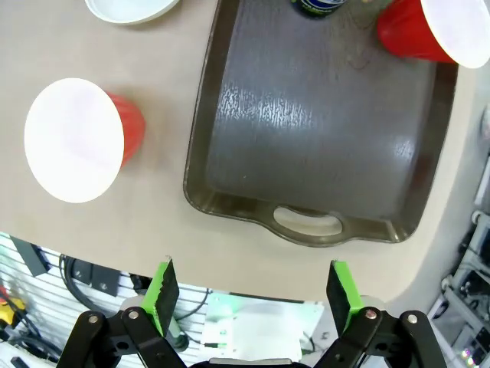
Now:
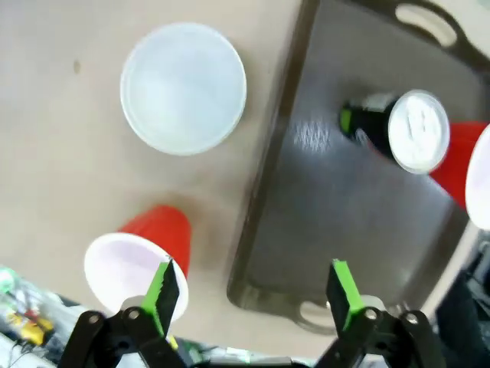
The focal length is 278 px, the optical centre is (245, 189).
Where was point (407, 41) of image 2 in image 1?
out of view
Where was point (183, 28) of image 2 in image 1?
out of view
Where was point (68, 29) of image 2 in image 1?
out of view
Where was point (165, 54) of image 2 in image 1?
out of view
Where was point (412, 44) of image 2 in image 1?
out of view
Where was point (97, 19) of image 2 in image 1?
out of view
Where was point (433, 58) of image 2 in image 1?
out of view
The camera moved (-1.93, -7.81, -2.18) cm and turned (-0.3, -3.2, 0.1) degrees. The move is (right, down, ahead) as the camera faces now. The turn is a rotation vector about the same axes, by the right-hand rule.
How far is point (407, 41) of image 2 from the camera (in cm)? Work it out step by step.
Same point in image 1: out of view, so can't triangulate
Depth ≈ 23.8 cm
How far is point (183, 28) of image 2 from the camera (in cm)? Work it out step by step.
Same point in image 1: out of view, so can't triangulate
Depth ≈ 20.9 cm
